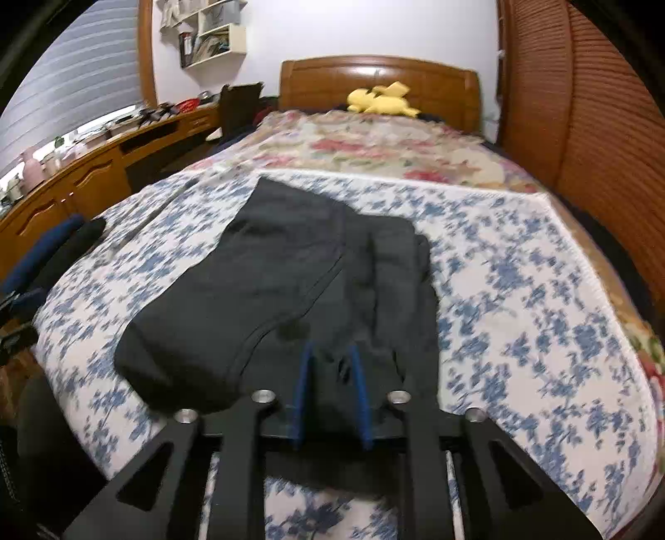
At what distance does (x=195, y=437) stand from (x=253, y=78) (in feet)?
7.747

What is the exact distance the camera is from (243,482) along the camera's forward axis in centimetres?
4.2

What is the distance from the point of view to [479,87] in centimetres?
120.6

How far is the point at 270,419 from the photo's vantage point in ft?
0.222

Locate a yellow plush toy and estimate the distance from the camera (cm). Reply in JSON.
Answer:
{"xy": [382, 102], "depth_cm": 122.1}

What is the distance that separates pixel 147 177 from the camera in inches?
45.26

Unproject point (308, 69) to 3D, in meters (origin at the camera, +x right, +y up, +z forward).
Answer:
(-0.159, 1.601, 1.430)

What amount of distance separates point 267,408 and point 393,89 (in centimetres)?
175.5

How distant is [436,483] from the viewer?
0.041 metres

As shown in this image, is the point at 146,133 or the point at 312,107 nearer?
the point at 146,133

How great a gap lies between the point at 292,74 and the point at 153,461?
2.182 m

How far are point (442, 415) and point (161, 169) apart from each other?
1.765 metres

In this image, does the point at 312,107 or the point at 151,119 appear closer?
the point at 151,119

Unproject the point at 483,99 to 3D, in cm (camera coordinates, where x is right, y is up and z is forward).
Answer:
(111.7, 133.9, 124.9)

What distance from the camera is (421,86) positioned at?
1337mm

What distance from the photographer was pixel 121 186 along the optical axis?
0.970 m

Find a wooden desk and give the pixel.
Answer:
(83, 179)

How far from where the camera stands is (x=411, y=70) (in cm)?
128.5

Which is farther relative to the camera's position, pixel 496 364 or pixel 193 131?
pixel 193 131

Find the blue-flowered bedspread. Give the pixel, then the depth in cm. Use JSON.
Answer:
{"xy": [520, 291], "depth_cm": 23.7}
